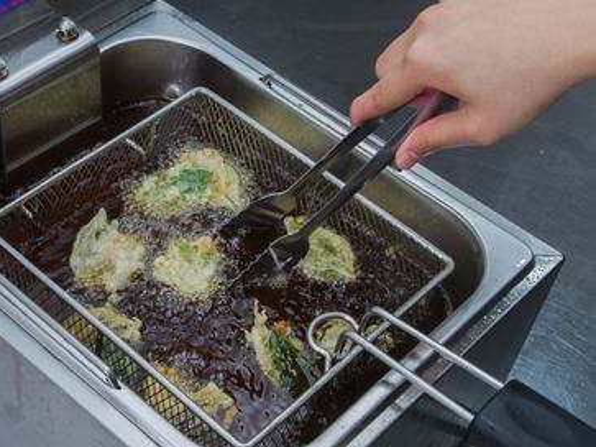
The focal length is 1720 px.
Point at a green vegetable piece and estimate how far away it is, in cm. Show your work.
Location: (289, 364)
Opposite edges: (273, 331), (302, 391)
Apparent size = √((302 − 273)² + (391 − 331)²) = 67 px
True size ≈ 3.9 cm
Distance = focal length × true size / apparent size = 1720 × 3.9 / 67 = 100.1 cm
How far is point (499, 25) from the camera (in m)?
0.882
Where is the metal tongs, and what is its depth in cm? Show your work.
Location: (352, 186)
Opposite edges: (232, 281), (437, 91)
Apparent size = √((437 − 232)² + (281 − 91)²) = 280 px
True size ≈ 16.6 cm
Distance = focal length × true size / apparent size = 1720 × 16.6 / 280 = 102.0 cm
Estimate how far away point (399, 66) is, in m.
0.909
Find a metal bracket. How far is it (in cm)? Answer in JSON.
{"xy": [35, 89], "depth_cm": 104.5}
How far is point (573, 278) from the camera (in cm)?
118.7
